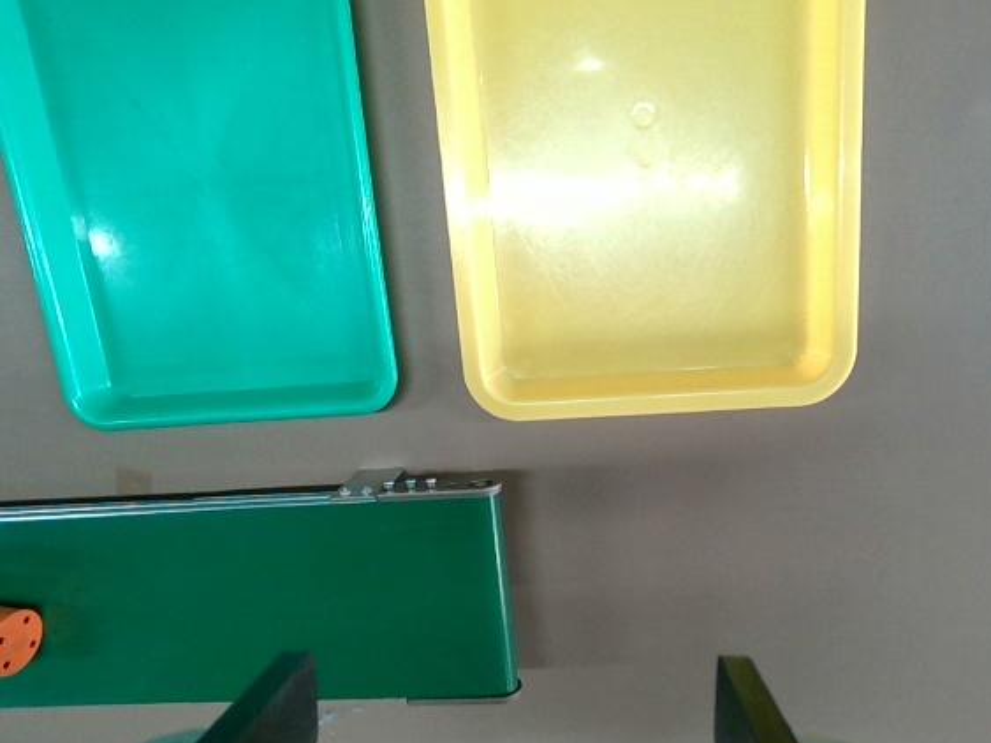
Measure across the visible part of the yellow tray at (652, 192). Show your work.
True span ≈ 26.4 cm
Opposite edges: (447, 211), (859, 211)
Span in pixels = 859 − 447 = 412 px
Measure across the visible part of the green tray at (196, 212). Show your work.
True span ≈ 25.1 cm
Opposite edges: (18, 217), (372, 195)
Span in pixels = √((372 − 18)² + (217 − 195)²) = 355 px
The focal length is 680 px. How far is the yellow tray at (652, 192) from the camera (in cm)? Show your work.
Depth = focal length × true span / span in pixels = 680 × 26.4 / 412 = 43.6 cm
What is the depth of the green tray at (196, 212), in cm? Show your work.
Depth = focal length × true span / span in pixels = 680 × 25.1 / 355 = 48.1 cm
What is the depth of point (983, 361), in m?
0.470
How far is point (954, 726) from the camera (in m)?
0.539
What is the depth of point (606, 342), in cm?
48.6
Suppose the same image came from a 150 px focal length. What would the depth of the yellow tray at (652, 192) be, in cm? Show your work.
Depth = focal length × true span / span in pixels = 150 × 26.4 / 412 = 9.6 cm
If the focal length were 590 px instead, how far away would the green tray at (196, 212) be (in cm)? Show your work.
Depth = focal length × true span / span in pixels = 590 × 25.1 / 355 = 41.7 cm
